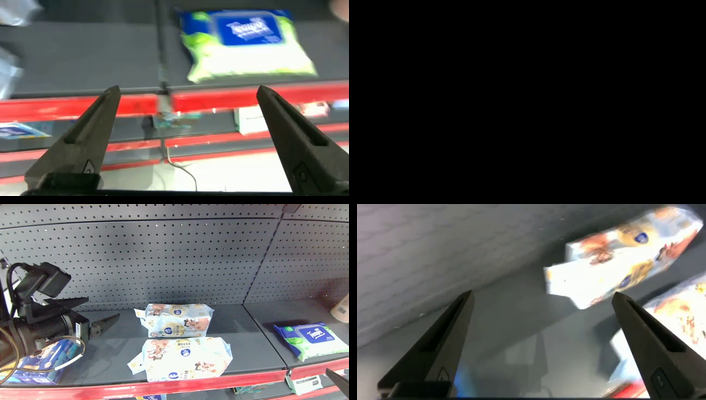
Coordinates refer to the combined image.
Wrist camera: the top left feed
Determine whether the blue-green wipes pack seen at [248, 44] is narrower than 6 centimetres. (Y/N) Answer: N
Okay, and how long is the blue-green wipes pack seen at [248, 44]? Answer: About 17.4 centimetres.
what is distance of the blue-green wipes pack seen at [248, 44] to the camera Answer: It's about 25.8 centimetres away.
